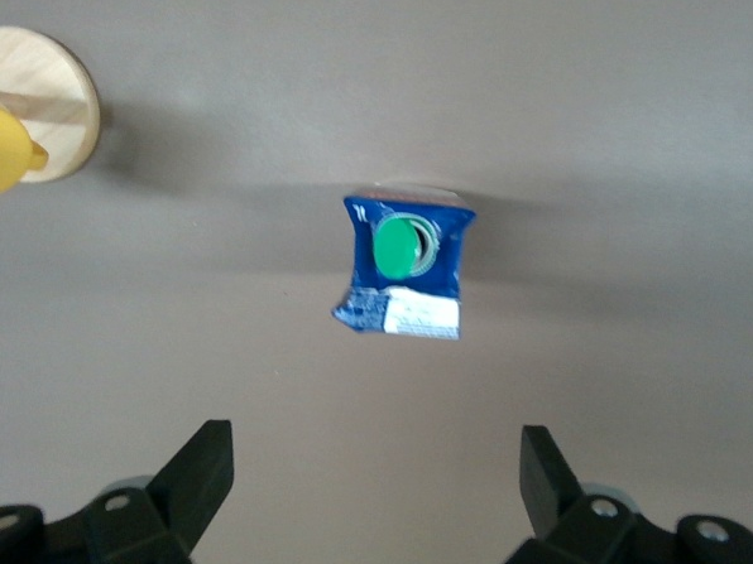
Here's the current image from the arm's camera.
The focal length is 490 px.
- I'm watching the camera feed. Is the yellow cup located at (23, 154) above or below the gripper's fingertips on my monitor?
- Above.
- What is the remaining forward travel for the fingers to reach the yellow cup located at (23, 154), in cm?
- About 16.6 cm.
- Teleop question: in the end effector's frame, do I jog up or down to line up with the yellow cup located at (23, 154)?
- Up.
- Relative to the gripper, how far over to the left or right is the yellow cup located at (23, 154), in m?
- Left by 0.244 m.
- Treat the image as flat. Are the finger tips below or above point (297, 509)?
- Above.
